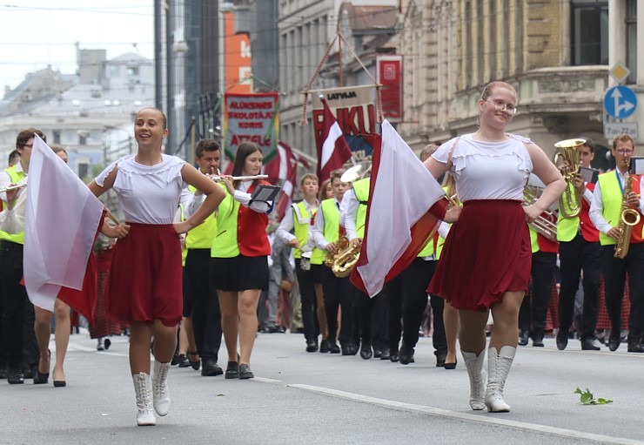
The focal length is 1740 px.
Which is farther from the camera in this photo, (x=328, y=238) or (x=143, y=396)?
(x=328, y=238)

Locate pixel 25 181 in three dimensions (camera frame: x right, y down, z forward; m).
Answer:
(-2.41, -0.33, 14.18)

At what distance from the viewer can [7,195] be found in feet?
46.7

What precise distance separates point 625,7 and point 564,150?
80.0 feet

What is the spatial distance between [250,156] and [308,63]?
63.0 metres

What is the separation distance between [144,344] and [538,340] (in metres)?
9.06

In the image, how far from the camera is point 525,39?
4459 centimetres

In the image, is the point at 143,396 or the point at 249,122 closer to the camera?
the point at 143,396

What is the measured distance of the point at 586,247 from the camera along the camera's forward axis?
18.1m

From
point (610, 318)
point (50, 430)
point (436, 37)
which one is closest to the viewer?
point (50, 430)

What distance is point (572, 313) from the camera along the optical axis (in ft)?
59.2

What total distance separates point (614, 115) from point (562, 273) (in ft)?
29.5

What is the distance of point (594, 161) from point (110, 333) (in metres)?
22.5

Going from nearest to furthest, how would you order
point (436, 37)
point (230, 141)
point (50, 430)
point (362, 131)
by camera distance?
1. point (50, 430)
2. point (362, 131)
3. point (230, 141)
4. point (436, 37)

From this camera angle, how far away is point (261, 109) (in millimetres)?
45500

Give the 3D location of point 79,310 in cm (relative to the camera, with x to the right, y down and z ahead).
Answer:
(-153, 56, 1101)

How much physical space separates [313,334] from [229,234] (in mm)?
5564

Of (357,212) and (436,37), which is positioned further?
(436,37)

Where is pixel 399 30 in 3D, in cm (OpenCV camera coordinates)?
(265, -651, 5919)

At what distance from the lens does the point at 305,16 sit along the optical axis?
3068 inches

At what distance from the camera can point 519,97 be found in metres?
44.2

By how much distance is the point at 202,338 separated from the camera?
15875 mm

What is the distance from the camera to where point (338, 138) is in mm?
27719
